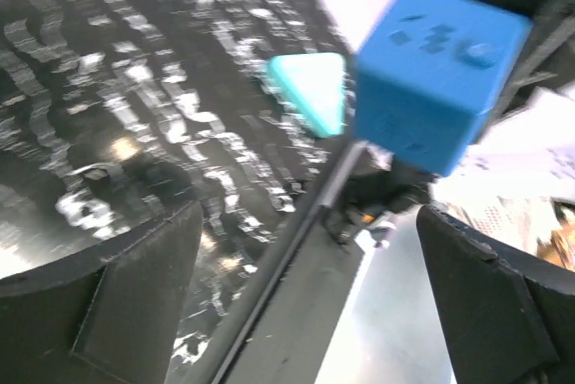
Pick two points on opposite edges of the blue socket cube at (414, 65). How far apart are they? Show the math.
True span ≈ 5.9 cm
Edges: (365, 42), (494, 104)
Span in the image = √((494 - 365)² + (104 - 42)²) = 143 px
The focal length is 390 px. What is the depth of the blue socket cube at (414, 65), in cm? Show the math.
Distance from the camera = focal length × true span / span in the image = 390 × 5.9 / 143 = 16.1 cm
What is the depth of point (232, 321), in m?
0.434
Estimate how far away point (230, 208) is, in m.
0.465
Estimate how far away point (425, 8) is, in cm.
17.5
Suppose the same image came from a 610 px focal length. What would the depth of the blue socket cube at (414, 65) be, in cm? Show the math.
Distance from the camera = focal length × true span / span in the image = 610 × 5.9 / 143 = 25.2 cm
